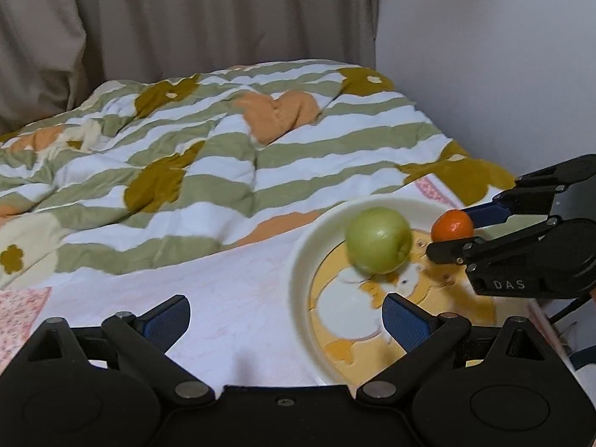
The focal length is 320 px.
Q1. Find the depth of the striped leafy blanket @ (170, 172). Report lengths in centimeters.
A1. 62.3 cm

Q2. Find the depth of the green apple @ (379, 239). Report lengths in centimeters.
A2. 23.4 cm

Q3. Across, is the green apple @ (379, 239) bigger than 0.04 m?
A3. yep

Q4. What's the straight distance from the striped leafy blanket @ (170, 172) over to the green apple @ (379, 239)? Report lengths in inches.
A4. 20.1 in

